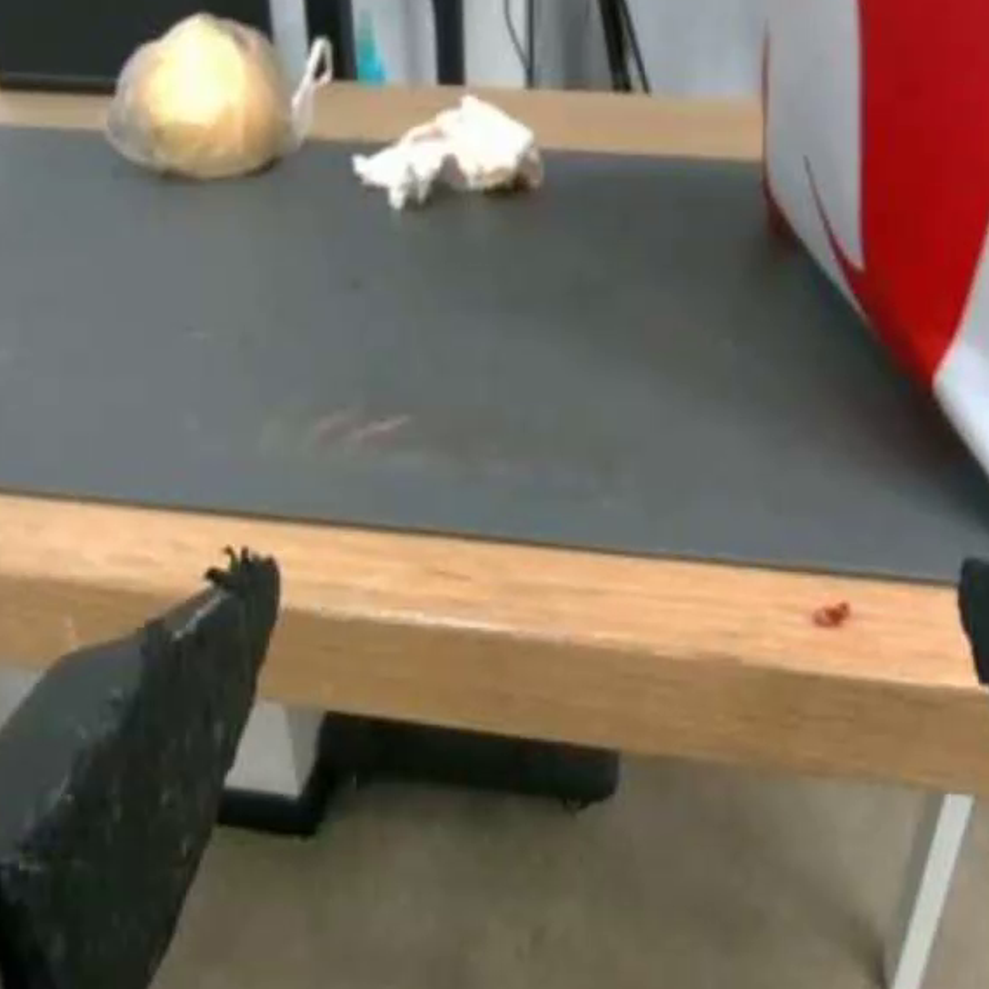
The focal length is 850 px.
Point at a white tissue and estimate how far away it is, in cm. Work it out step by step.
Position in the image: (489, 153)
Endpoints: (353, 165), (533, 136)
Apparent span = sqrt((533 - 353)**2 + (165 - 136)**2) = 182 px
True span ~ 10.9 cm
Depth = focal length * true span / apparent span = 850 * 10.9 / 182 = 50.9 cm
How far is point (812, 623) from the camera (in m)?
0.193
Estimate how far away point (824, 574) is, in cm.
20.7
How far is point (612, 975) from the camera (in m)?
1.072
